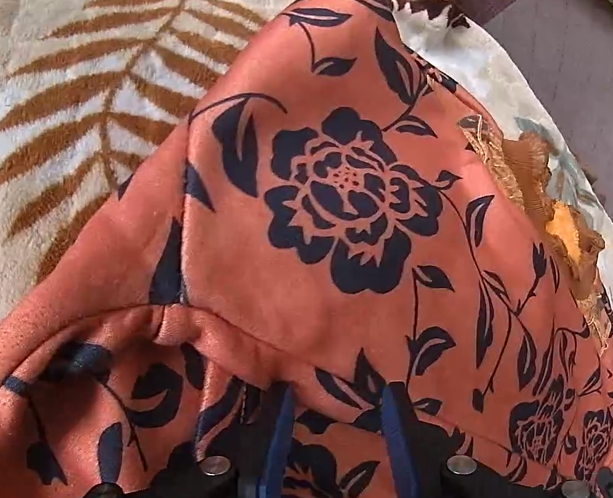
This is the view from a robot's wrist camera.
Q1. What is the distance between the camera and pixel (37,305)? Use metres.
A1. I'd estimate 0.085 meters.

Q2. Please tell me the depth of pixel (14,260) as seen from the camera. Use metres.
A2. Pixel (14,260) sits about 0.104 meters away.

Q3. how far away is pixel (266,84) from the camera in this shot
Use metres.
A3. Around 0.137 meters.

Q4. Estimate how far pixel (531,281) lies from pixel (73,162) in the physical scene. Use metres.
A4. Somewhere around 0.237 meters.

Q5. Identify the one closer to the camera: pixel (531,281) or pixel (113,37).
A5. Pixel (113,37).

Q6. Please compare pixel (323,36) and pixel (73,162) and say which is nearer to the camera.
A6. It's pixel (73,162).

